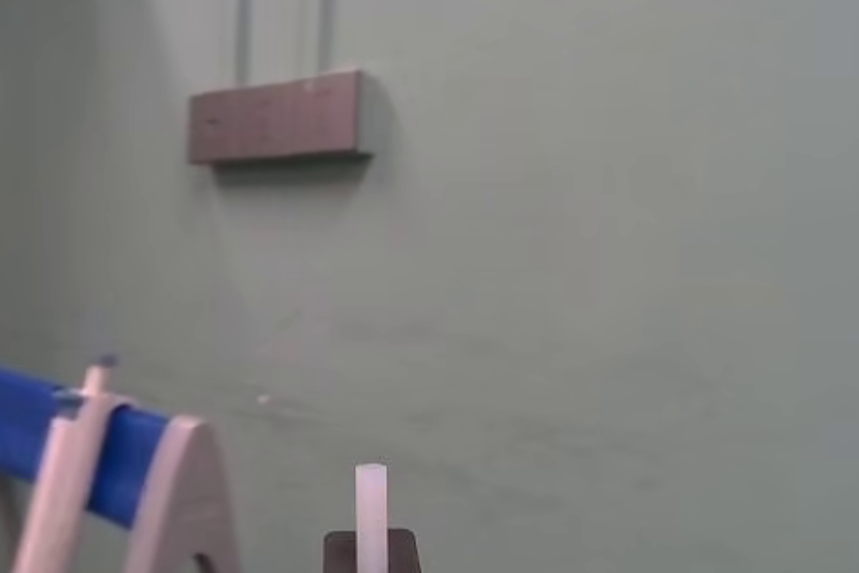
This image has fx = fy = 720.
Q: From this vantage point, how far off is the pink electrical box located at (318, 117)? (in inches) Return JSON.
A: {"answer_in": 30.6}
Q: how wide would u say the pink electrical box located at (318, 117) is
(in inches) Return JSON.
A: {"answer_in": 3.3}
